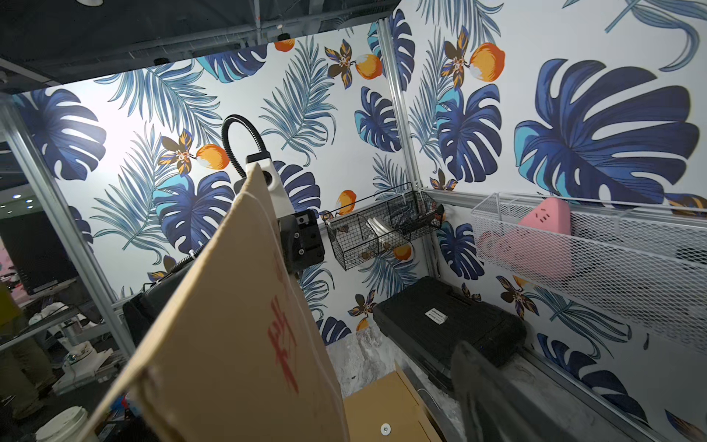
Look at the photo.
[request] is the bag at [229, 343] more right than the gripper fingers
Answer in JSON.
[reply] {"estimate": false}
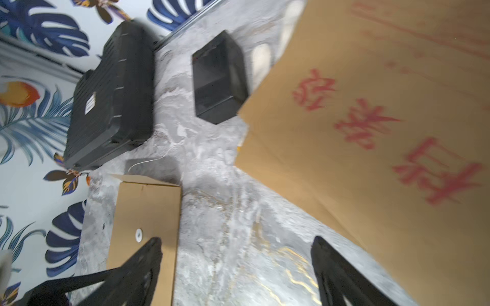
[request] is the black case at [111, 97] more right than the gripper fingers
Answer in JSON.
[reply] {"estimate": false}
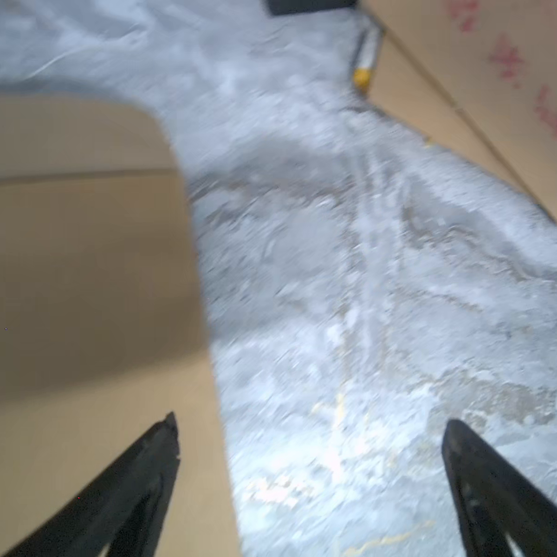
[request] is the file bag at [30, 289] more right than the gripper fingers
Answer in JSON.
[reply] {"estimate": false}
